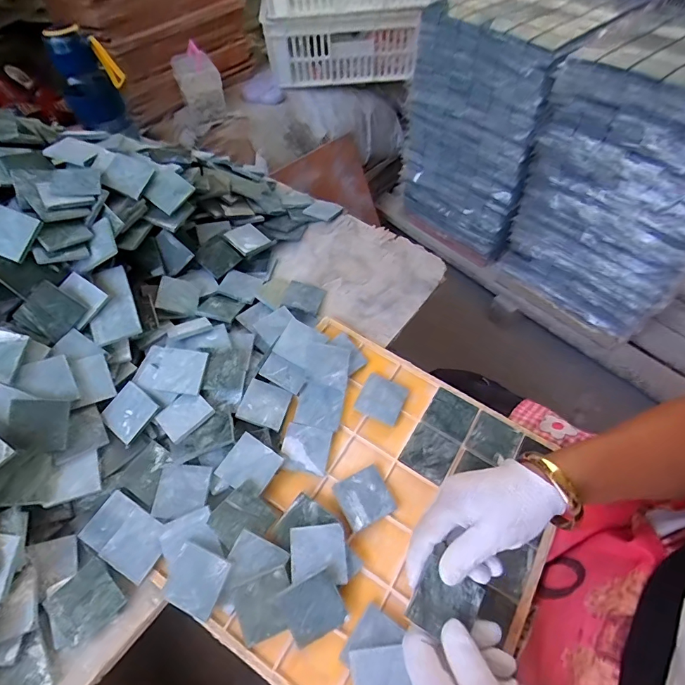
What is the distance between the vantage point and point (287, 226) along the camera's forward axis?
62.9 centimetres

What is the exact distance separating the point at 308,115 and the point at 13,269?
847 millimetres

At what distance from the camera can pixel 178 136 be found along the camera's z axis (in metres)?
0.92

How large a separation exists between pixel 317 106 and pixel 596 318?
87.8 cm

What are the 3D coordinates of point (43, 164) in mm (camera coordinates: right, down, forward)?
(-340, -203, 469)

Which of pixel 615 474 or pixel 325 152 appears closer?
pixel 615 474

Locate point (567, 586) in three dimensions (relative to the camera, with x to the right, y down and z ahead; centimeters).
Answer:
(19.7, 21.4, 36.2)

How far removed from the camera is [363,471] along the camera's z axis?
41.9 centimetres

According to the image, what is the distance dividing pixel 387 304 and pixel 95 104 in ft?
1.93

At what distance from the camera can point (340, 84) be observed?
111.7cm

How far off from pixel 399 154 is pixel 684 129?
789 mm

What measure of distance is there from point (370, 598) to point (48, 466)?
331 millimetres

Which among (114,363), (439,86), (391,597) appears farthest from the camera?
(439,86)

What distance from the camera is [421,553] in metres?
0.32

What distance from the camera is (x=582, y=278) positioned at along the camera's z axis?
37.73 inches

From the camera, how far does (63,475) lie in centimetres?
40.3

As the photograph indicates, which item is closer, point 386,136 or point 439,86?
point 439,86

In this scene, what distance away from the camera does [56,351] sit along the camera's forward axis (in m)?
0.43

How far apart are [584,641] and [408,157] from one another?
1.17 m

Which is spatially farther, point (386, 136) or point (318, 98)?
point (386, 136)

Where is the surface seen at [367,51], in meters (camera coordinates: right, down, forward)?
(0.062, -0.725, 1.026)

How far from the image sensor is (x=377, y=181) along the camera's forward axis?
1.36 metres

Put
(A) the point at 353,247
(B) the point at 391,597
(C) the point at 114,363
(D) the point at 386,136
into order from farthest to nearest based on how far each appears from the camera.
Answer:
(D) the point at 386,136
(A) the point at 353,247
(C) the point at 114,363
(B) the point at 391,597
